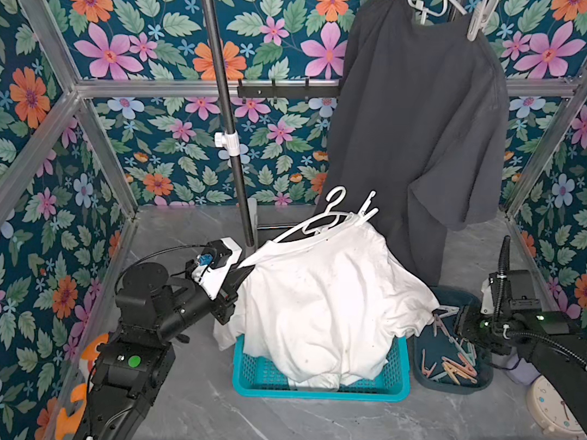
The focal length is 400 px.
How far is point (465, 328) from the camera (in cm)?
75.2
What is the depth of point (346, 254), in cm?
82.6
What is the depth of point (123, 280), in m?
0.513
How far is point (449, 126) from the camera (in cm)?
66.5
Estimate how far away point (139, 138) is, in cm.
107.0
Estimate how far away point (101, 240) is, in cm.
112.1
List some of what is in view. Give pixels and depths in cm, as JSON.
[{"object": "dark grey t-shirt", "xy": [418, 135], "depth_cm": 71.0}]
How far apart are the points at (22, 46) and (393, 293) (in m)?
0.907
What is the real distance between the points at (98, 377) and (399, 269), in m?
0.624
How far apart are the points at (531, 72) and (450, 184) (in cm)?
48.7
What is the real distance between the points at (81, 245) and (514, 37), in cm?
114.2
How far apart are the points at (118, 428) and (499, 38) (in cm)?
101.7
